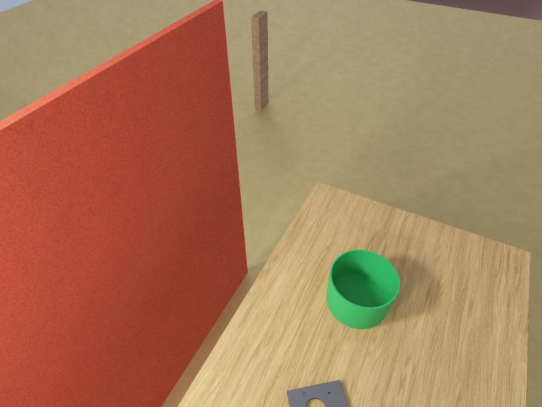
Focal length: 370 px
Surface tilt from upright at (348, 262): 1 degree
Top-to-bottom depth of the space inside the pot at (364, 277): 0.09 metres
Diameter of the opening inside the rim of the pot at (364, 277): 0.13 metres
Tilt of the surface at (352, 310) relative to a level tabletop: 90 degrees
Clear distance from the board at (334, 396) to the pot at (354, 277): 0.11 metres
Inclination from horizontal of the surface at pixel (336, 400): 0 degrees
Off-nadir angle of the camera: 43 degrees
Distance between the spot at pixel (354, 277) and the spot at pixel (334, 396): 0.27 metres
